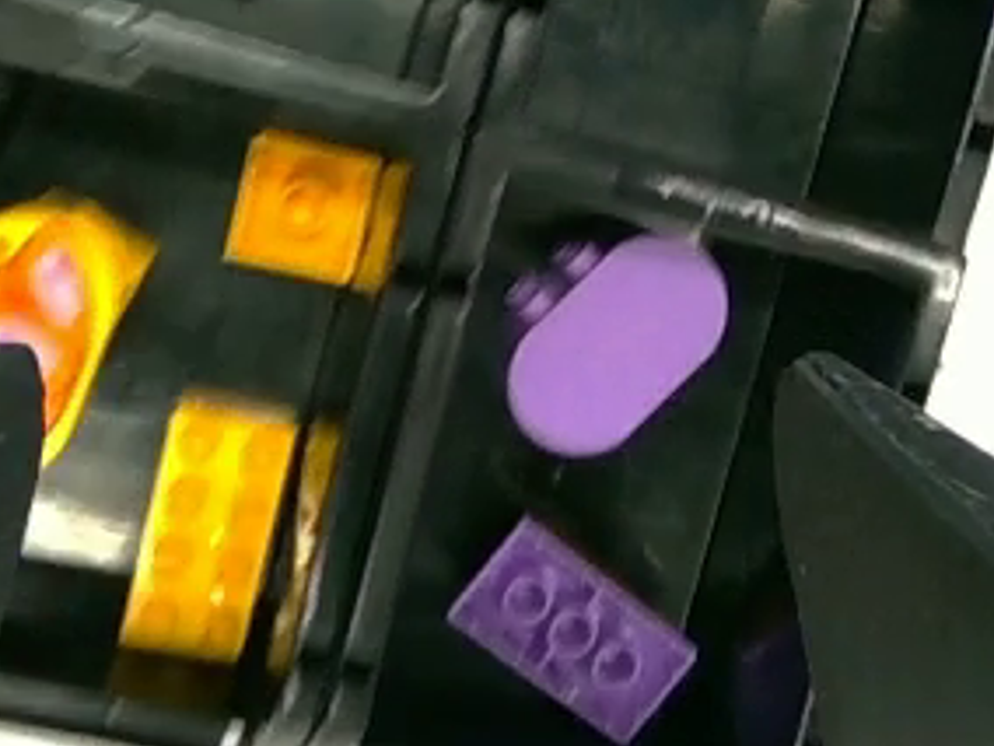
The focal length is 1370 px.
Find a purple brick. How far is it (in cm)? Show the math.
Position in the image: (565, 621)
Endpoints: (483, 563), (663, 702)
Apparent size = √((663 − 483)² + (702 − 563)²) = 227 px
True size ≈ 6.4 cm
Depth = focal length × true size ÷ apparent size = 1370 × 6.4 ÷ 227 = 38.6 cm
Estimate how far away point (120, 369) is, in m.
0.365
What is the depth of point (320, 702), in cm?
30.4
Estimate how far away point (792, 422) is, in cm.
14.0
